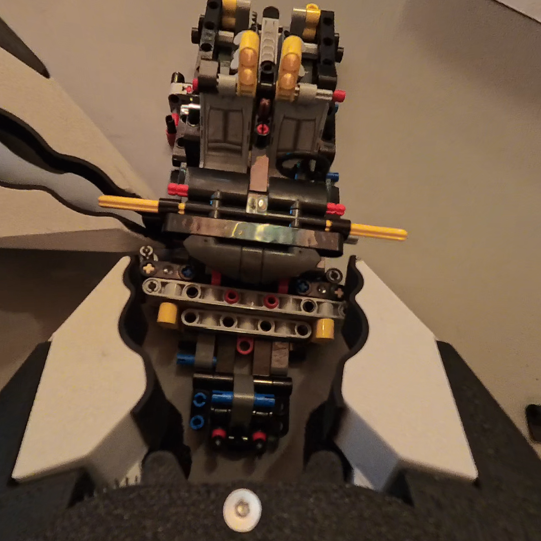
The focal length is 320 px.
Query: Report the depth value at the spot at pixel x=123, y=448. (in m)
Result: Approximately 0.061 m
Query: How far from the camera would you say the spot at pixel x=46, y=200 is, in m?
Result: Approximately 0.107 m
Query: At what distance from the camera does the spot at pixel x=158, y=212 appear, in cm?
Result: Approximately 12.4 cm
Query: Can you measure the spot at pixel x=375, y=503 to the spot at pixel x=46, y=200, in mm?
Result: Approximately 128 mm
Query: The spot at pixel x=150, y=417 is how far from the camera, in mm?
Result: Approximately 67 mm
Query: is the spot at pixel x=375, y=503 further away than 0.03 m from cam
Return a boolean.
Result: True
